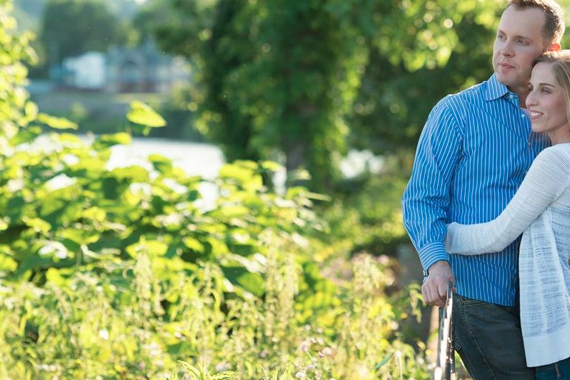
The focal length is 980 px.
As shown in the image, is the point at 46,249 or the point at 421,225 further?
the point at 46,249

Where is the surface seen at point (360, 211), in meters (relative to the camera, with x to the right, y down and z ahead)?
(1.34, 0.37, 17.37)

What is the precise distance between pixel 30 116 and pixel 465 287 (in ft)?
15.3

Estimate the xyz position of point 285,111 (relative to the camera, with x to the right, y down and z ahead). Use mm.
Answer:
(5, -1028, 12883)

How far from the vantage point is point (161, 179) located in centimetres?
571

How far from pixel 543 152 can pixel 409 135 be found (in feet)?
60.1

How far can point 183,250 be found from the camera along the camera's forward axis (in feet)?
17.3

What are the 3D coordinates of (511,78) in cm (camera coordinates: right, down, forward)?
(69, -34, 298)

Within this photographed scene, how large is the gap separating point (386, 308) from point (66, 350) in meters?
1.48

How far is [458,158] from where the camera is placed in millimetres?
2998

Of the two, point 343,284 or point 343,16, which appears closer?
point 343,284

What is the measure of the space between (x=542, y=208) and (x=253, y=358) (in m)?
1.66

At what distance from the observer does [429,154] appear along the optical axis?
2978mm

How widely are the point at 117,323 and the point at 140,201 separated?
159 cm

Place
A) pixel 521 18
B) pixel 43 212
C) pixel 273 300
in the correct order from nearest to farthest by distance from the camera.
pixel 521 18 < pixel 273 300 < pixel 43 212

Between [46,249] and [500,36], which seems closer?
[500,36]

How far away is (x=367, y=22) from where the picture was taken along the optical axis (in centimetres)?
1158

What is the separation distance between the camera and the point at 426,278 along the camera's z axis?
9.40 ft

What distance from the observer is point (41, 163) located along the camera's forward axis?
5.82 metres

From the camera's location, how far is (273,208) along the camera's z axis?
584cm

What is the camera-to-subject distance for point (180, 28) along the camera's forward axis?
671 inches

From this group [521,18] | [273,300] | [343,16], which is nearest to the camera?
[521,18]

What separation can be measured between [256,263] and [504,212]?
2535 millimetres
